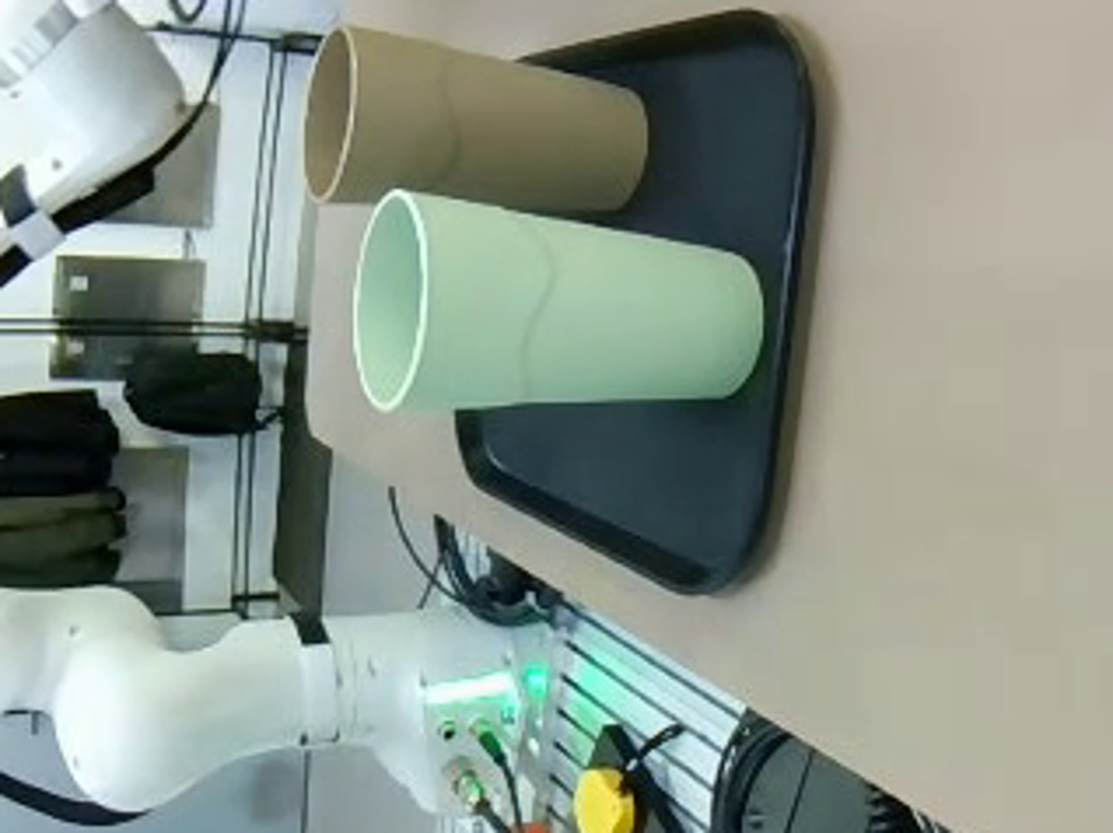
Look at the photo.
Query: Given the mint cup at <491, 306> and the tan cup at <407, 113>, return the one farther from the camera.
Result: the tan cup
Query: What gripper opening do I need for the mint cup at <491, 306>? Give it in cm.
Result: ~7.1 centimetres
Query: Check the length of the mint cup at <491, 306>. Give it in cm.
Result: ~17.3 centimetres
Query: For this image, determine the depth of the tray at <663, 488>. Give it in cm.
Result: ~61.1 centimetres
